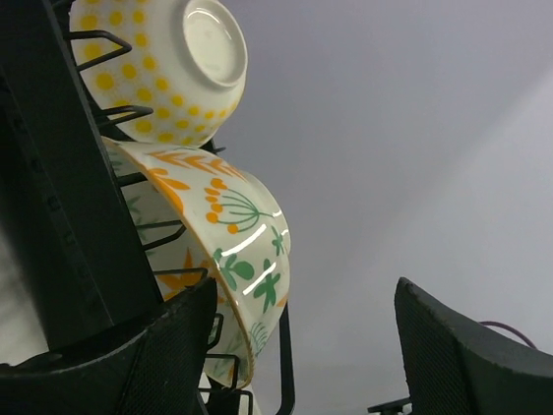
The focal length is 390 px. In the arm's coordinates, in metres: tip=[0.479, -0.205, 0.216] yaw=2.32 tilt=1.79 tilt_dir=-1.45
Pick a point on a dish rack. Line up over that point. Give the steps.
Dish rack: at (57, 162)
Spot straight below the gripper: (273, 309)
Error right in the image ≈ -0.062 m
Error up in the image ≈ -0.035 m (measured parallel to the ground, though from here the point appears above the landing spot)
Image right, in the arm's axes = (cos(yaw), sin(yaw)) = (cos(2.32), sin(2.32)) = (-0.681, 0.732)
Image up, in the arm's axes = (-sin(yaw), cos(yaw)) = (-0.732, -0.681)
Move = error right × image right + error up × image up = -0.062 × (-0.681, 0.732) + (-0.035) × (-0.732, -0.681) = (0.068, -0.022) m
New position = tip + move = (0.479, -0.205) + (0.068, -0.022) = (0.547, -0.227) m
Distance to move = √(0.068² + (-0.022)²) = 0.071 m
Lined up already (within 0.02 m)? 0.071 ≥ 0.02, so no
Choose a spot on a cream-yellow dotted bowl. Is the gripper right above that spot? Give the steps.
Cream-yellow dotted bowl: at (184, 68)
Spot straight below the gripper: (273, 309)
Error right in the image ≈ -0.151 m
Error up in the image ≈ 0.068 m
Image right, in the arm's axes = (cos(yaw), sin(yaw)) = (cos(2.32), sin(2.32)) = (-0.681, 0.732)
Image up, in the arm's axes = (-sin(yaw), cos(yaw)) = (-0.732, -0.681)
Move = error right × image right + error up × image up = -0.151 × (-0.681, 0.732) + 0.068 × (-0.732, -0.681) = (0.053, -0.157) m
New position = tip + move = (0.479, -0.205) + (0.053, -0.157) = (0.532, -0.362) m
Distance to move = √(0.053² + (-0.157)²) = 0.166 m
Lined up (within 0.02 m)? 0.166 ≥ 0.02, so no
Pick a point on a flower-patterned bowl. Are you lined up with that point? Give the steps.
Flower-patterned bowl: at (237, 238)
Spot straight below the gripper: (273, 309)
Error right in the image ≈ -0.028 m
Error up in the image ≈ -0.018 m (measured parallel to the ground, though from here the point appears above the landing spot)
Image right, in the arm's axes = (cos(yaw), sin(yaw)) = (cos(2.32), sin(2.32)) = (-0.681, 0.732)
Image up, in the arm's axes = (-sin(yaw), cos(yaw)) = (-0.732, -0.681)
Move = error right × image right + error up × image up = -0.028 × (-0.681, 0.732) + (-0.018) × (-0.732, -0.681) = (0.032, -0.008) m
New position = tip + move = (0.479, -0.205) + (0.032, -0.008) = (0.511, -0.213) m
Distance to move = √(0.032² + (-0.008)²) = 0.033 m
Lined up (within 0.02 m)? 0.033 ≥ 0.02, so no
